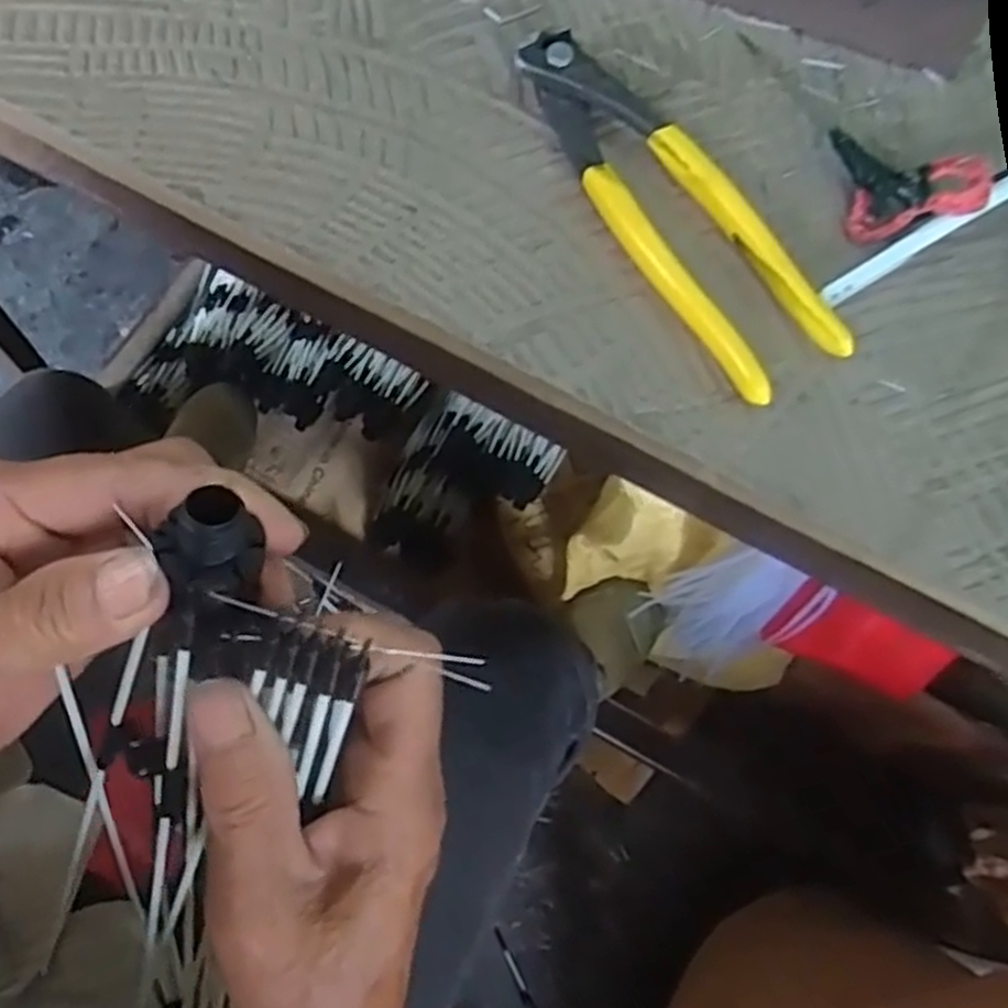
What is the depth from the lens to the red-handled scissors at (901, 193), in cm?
32.4
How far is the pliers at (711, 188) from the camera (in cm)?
32.0
